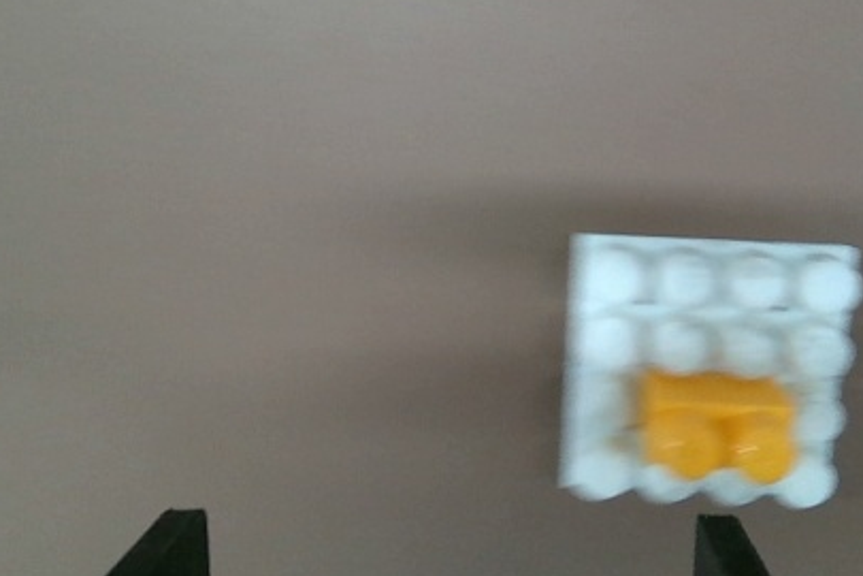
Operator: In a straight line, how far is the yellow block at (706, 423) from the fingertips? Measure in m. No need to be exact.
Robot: 0.20
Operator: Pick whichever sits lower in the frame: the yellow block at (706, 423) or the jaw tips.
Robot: the jaw tips
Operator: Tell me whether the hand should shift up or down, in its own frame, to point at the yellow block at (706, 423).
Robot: down
